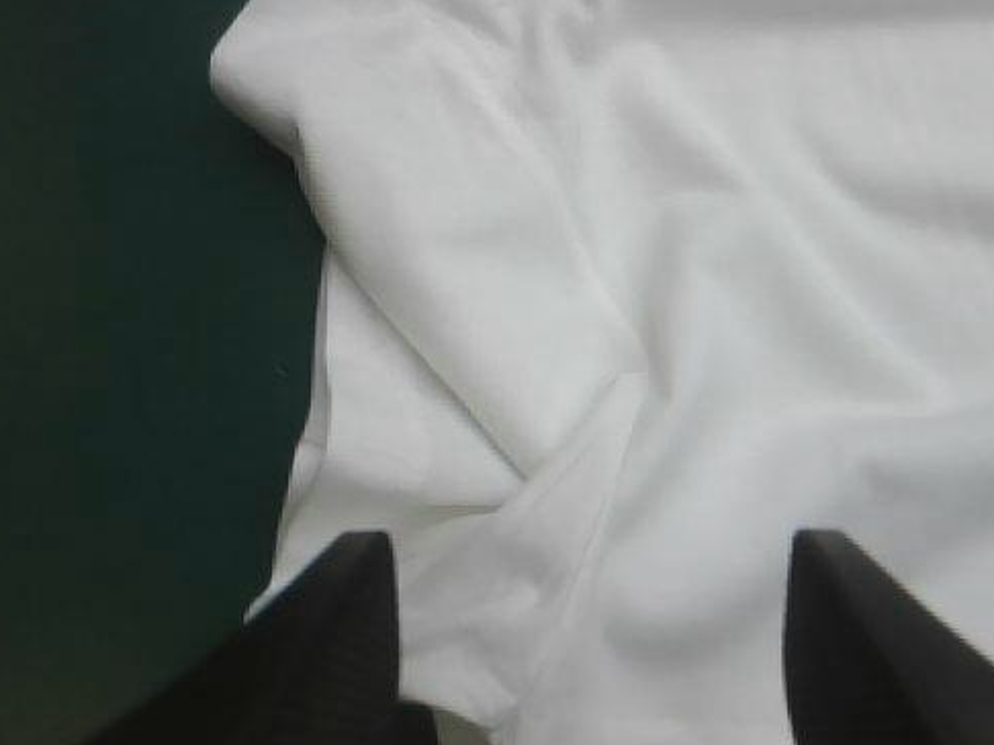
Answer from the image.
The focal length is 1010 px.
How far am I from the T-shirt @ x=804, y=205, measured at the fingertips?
It measures 16.8 cm.
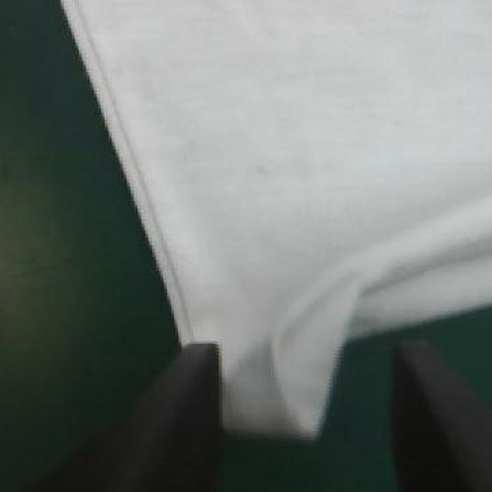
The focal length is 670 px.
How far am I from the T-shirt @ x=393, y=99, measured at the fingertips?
It measures 7.4 cm.
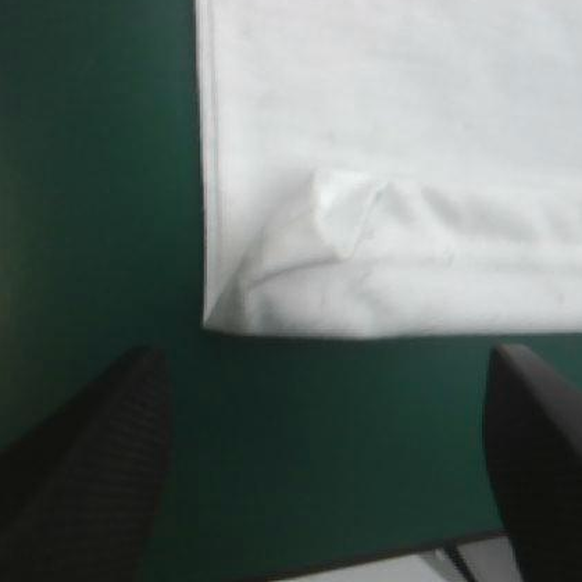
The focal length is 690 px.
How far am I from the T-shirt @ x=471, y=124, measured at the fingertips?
It measures 8.0 cm.
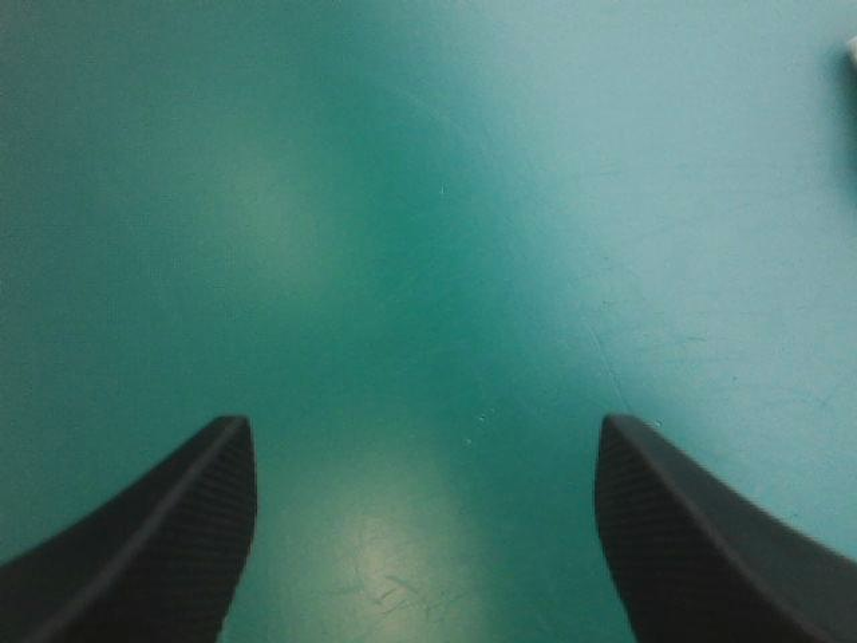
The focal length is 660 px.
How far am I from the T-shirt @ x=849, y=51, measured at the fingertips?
It measures 32.2 cm.
